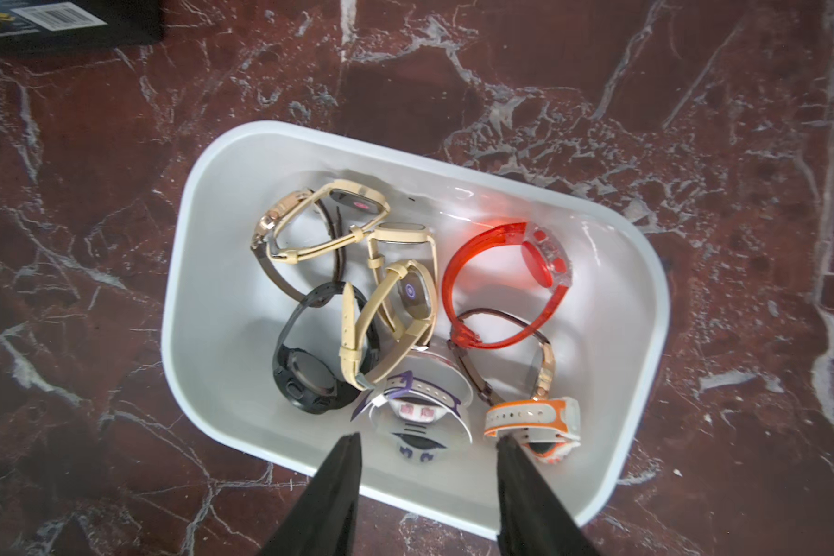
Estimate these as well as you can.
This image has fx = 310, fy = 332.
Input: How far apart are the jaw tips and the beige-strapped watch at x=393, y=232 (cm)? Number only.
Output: 11.2
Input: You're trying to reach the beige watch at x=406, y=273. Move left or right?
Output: left
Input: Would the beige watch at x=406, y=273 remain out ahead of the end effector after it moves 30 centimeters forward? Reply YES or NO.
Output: NO
